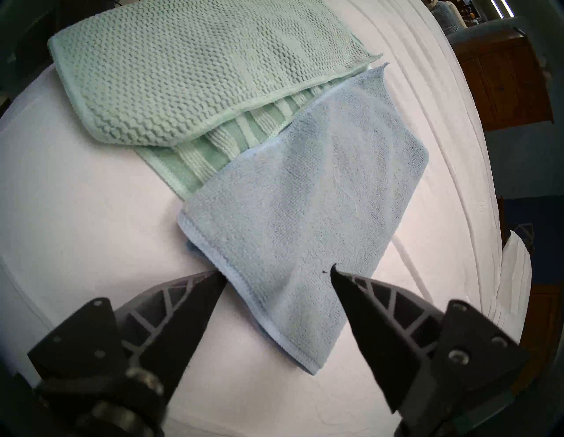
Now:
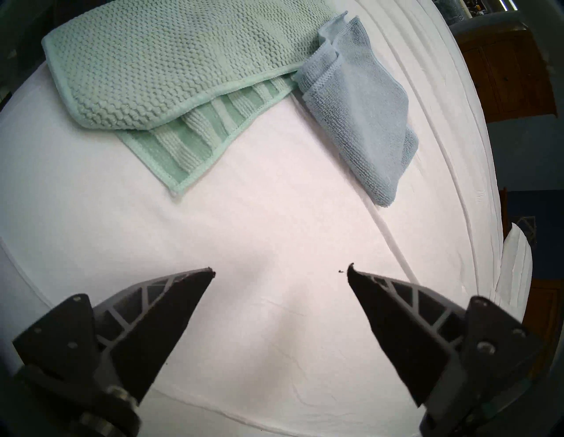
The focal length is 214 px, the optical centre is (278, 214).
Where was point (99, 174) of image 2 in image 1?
[117, 193]
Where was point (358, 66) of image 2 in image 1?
[371, 82]
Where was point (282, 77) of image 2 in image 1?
[302, 92]
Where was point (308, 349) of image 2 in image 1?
[329, 369]
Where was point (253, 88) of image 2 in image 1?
[275, 104]
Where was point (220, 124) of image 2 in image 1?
[244, 142]
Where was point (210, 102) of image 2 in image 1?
[235, 119]
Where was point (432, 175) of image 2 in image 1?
[439, 188]
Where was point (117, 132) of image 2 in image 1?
[136, 148]
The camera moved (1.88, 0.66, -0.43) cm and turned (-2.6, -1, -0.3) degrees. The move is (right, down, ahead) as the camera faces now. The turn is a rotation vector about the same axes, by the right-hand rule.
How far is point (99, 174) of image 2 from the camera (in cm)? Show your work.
Same point in image 1: (117, 193)
Lens distortion: too large to triangulate
Estimated depth ≈ 10.2 cm
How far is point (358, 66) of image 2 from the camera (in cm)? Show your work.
Same point in image 1: (371, 82)
Lens distortion: too large to triangulate
Estimated depth ≈ 20.2 cm
